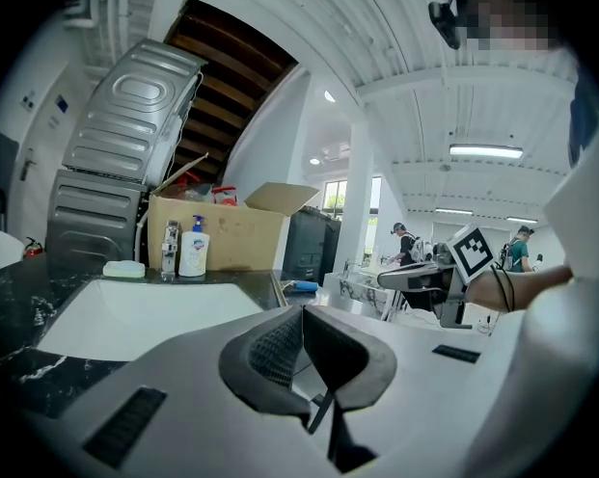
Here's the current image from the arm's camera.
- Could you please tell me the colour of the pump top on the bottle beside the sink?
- Blue
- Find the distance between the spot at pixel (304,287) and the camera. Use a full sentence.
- Relative to the camera, the spot at pixel (304,287) sits at a depth of 49.8cm.
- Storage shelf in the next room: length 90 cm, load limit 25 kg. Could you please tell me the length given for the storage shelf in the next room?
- 90 cm
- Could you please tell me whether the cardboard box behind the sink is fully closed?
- No, its flaps are open.
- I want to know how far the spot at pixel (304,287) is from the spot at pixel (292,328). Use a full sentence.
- Taking depth into account, the spot at pixel (304,287) and the spot at pixel (292,328) are 42.2cm apart.
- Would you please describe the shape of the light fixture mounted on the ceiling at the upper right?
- It is a long, narrow rectangle.
